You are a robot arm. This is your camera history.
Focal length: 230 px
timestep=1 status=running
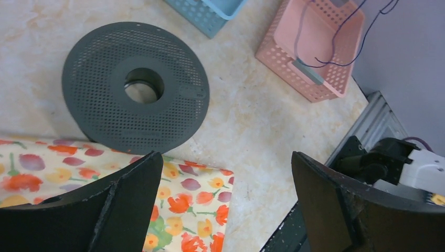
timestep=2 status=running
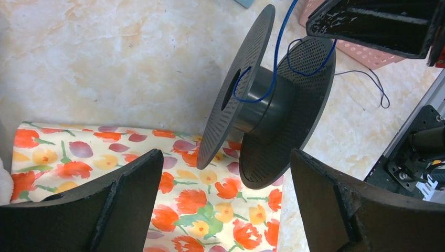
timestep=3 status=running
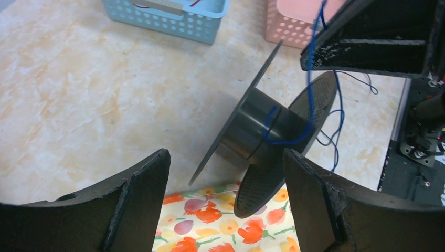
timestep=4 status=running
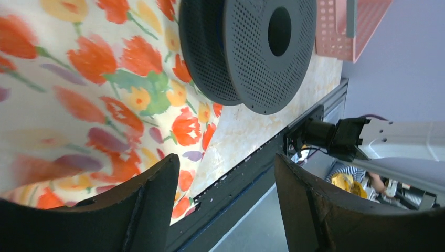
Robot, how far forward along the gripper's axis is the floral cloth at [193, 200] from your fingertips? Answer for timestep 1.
approx. 0.066 m
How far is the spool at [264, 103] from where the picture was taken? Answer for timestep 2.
approx. 0.242 m
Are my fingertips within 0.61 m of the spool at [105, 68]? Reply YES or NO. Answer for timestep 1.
YES
